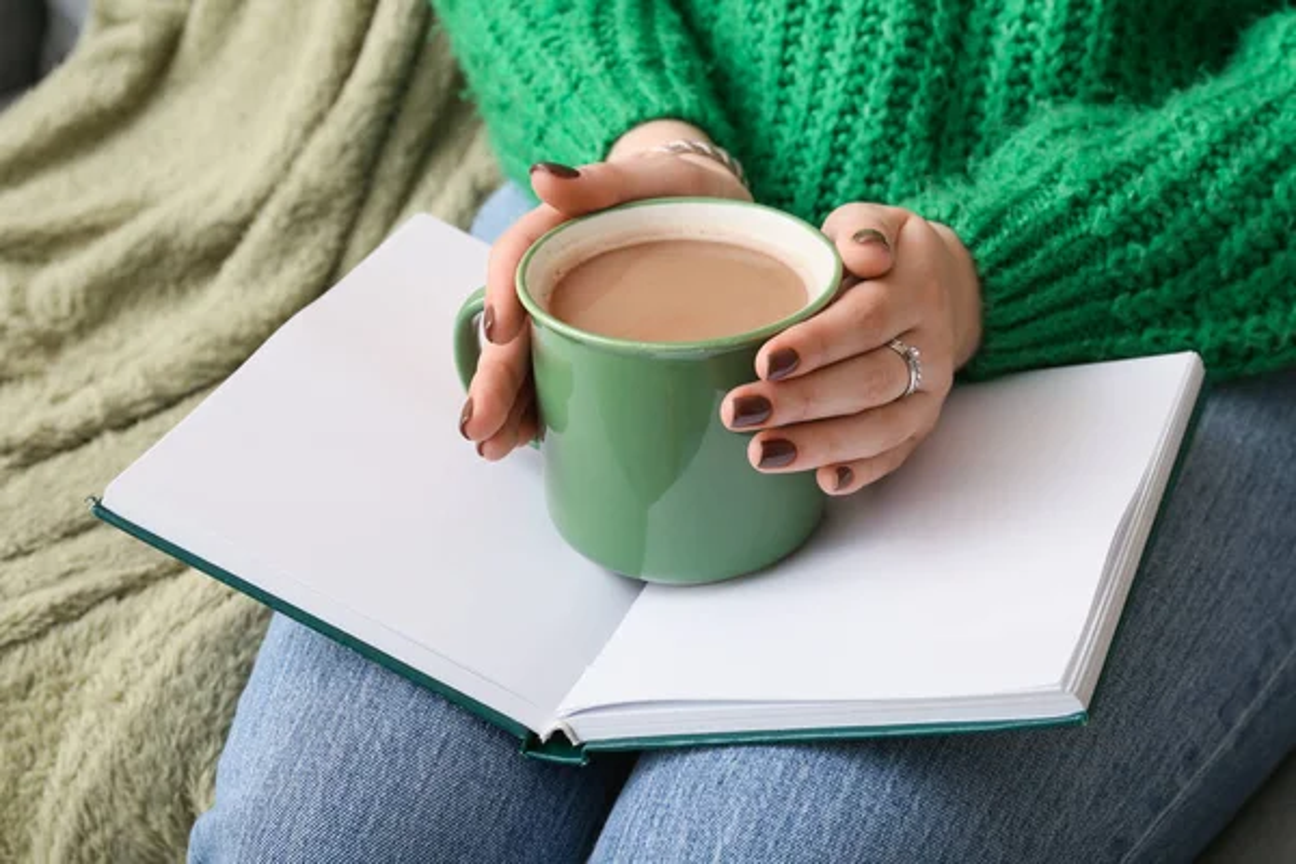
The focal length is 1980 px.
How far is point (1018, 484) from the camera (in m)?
0.561
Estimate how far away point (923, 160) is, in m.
0.642
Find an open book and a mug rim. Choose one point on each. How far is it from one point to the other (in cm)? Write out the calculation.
Open book: pixel (657, 657), depth: about 53.6 cm
Mug rim: pixel (675, 344), depth: about 50.1 cm
Difference across the image: about 8.4 cm
Depth difference = 53.6 - 50.1 = 3.5 cm
Distance = sqrt(difference across the image^2 + depth difference^2) = sqrt(8.4^2 + 3.5^2) = 9.1 cm
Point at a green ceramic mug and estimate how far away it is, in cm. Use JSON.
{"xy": [659, 407], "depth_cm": 51.5}
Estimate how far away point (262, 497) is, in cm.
56.8
